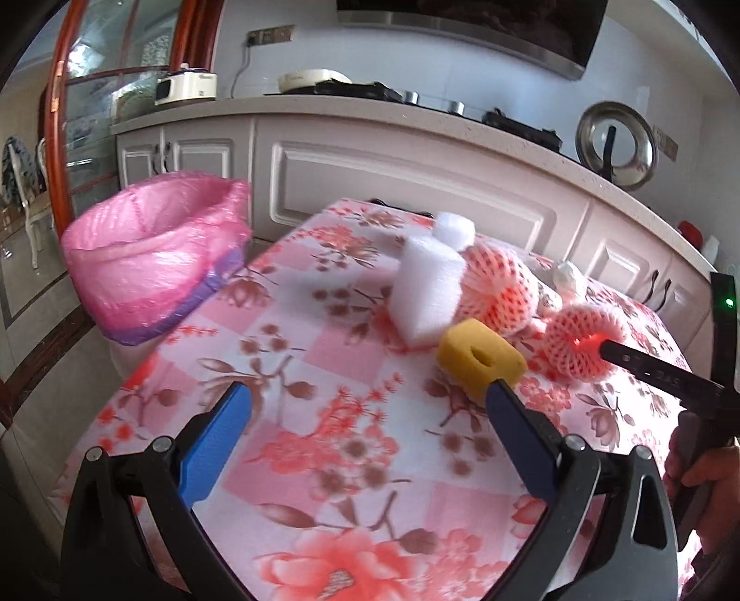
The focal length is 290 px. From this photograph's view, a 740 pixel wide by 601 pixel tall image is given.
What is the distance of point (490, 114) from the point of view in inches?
21.41

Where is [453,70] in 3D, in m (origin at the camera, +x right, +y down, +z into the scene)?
(0.307, -0.854, 0.746)

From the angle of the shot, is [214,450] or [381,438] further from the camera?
[381,438]

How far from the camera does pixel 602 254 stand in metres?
0.459

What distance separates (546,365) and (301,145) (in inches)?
23.38

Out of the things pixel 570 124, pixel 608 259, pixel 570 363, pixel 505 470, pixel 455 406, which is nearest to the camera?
pixel 505 470

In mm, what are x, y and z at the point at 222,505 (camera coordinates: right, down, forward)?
(-83, 114, 116)

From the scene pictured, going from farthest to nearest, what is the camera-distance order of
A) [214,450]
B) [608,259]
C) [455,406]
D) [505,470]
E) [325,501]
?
[608,259], [455,406], [505,470], [325,501], [214,450]

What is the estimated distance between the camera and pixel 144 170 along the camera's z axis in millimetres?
678

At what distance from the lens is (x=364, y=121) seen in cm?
46.7

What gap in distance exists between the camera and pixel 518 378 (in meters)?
0.189

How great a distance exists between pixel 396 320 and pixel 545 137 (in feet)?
2.185

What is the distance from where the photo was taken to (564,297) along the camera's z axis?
0.929 ft

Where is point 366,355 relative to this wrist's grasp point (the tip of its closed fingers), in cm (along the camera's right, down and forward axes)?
(-0.2, 0.6, 9.6)

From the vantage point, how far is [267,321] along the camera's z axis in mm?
239

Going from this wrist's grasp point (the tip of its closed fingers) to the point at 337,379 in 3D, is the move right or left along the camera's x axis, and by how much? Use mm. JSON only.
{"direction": "left", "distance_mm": 23}

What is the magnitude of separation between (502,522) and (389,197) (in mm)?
555

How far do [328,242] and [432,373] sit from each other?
233mm

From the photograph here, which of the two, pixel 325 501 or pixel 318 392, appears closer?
pixel 325 501

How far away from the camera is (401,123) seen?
43.5 centimetres

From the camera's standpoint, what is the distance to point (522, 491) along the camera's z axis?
142mm

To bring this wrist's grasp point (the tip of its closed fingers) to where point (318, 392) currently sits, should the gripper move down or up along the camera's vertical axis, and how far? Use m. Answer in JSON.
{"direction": "down", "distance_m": 0.027}

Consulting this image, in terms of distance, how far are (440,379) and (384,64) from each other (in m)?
1.132

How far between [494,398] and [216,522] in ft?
0.521

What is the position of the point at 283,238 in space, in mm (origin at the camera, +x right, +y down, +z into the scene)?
(-114, -88, 364)

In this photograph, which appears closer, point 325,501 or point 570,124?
point 325,501

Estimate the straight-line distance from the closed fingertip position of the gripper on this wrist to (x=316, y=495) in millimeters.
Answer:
80
